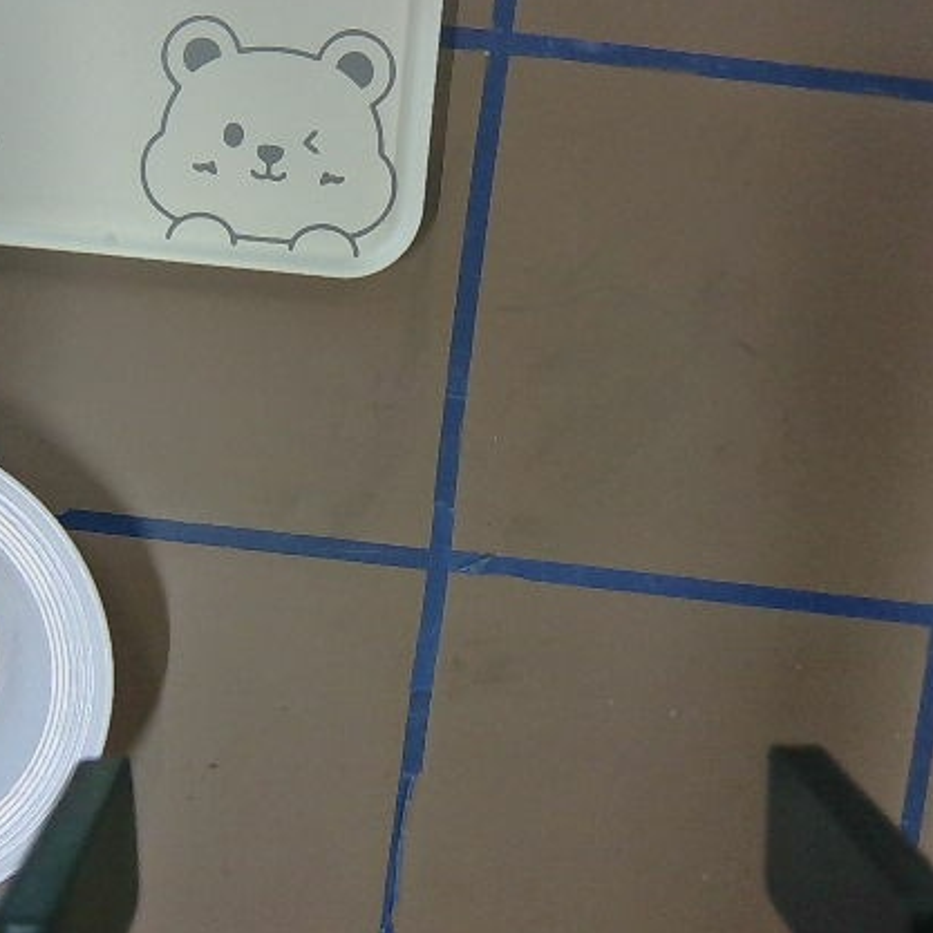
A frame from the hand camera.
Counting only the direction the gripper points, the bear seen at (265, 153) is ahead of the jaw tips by 13.0in.
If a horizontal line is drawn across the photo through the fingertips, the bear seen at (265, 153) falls above it.
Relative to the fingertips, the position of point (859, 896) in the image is lower.
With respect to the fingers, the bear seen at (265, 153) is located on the left.
